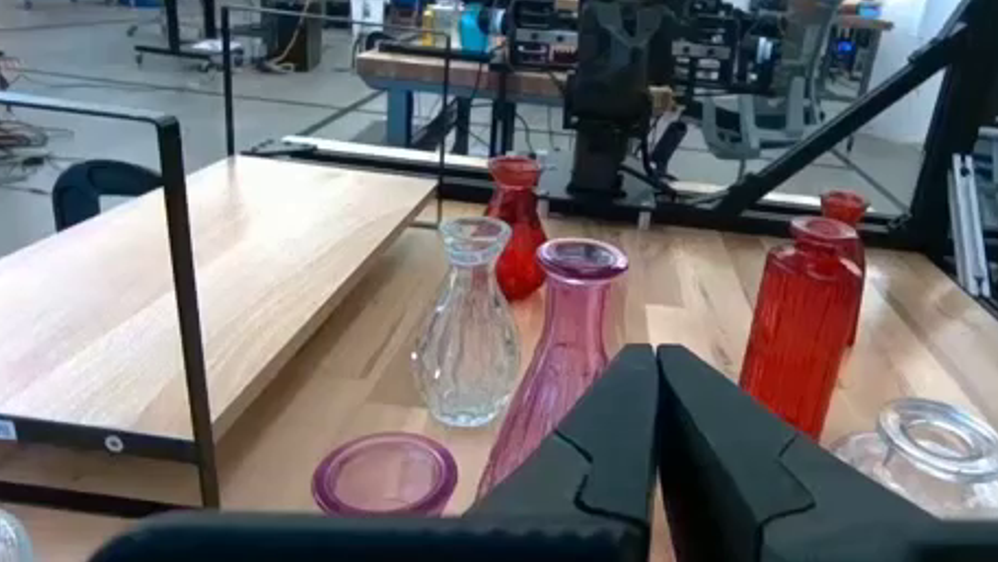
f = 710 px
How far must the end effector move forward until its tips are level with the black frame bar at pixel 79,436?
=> 5.9 in
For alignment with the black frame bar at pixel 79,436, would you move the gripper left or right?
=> Left
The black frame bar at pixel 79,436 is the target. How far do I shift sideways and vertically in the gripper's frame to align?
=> Left: 8.8 in, down: 4.5 in
